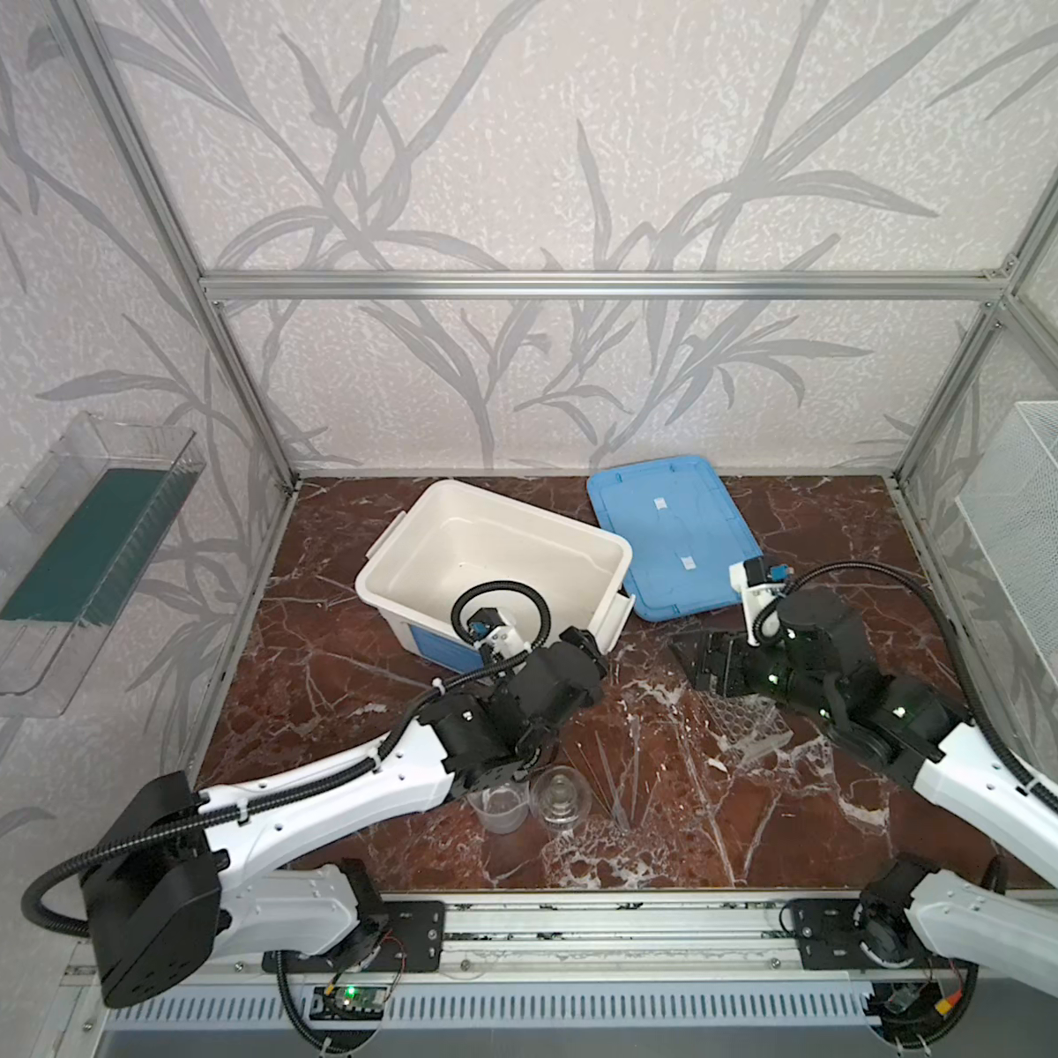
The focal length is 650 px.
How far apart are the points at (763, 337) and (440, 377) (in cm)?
54.7
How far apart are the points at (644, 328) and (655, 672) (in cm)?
54.6
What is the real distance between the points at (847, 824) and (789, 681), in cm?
34.7
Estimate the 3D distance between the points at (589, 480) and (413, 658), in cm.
45.9
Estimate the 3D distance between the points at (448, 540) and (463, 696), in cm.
44.4
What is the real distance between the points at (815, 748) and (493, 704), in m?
0.52
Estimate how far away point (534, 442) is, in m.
1.23
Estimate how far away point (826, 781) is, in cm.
87.3
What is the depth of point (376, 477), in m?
1.24
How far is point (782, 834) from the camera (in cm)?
83.5
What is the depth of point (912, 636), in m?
1.02
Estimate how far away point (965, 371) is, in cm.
106.9
